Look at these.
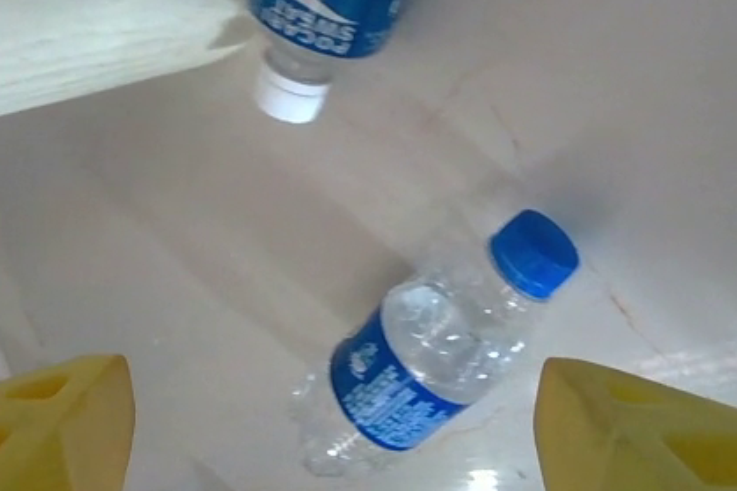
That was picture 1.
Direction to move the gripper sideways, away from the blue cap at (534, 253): left.
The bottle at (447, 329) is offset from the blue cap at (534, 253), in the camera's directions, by 2.9 centimetres left, 3.1 centimetres down and 1.3 centimetres forward.
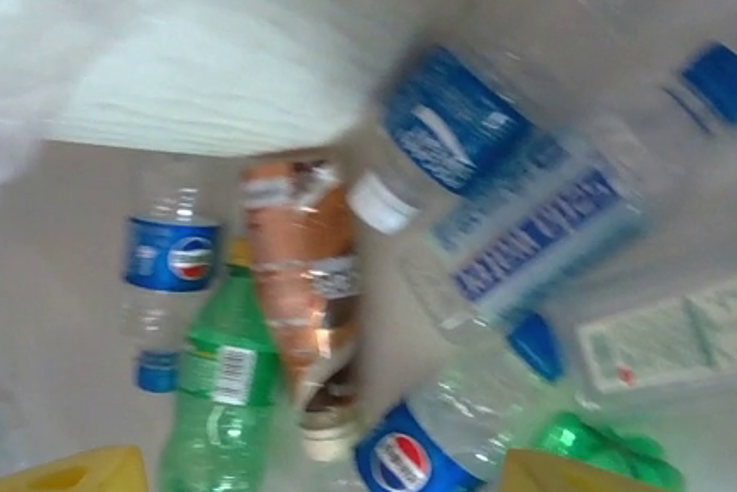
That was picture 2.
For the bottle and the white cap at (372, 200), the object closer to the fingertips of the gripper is the white cap.
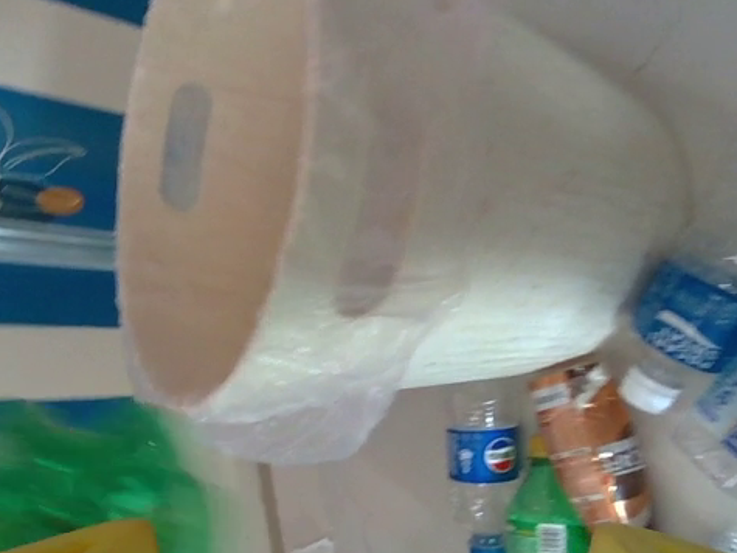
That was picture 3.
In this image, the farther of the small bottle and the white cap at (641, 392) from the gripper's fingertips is the small bottle.
